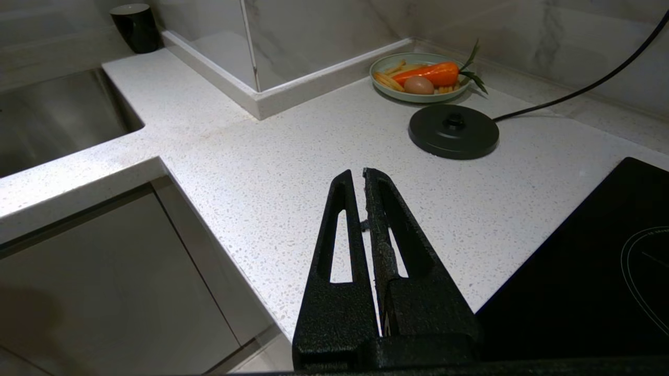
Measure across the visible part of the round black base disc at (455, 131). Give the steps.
Physical span ≈ 13.8 cm
Edge pixels: (409, 125), (498, 138)
Span in the image = √((498 - 409)² + (138 - 125)²) = 90 px
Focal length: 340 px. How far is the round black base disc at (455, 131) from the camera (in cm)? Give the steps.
Depth = focal length × physical span / span in the image = 340 × 13.8 / 90 = 52.1 cm
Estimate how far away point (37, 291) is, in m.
0.543
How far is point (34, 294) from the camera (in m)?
0.543
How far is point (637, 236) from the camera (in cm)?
38.9
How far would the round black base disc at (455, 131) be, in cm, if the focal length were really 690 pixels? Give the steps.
Depth = focal length × physical span / span in the image = 690 × 13.8 / 90 = 105.8 cm
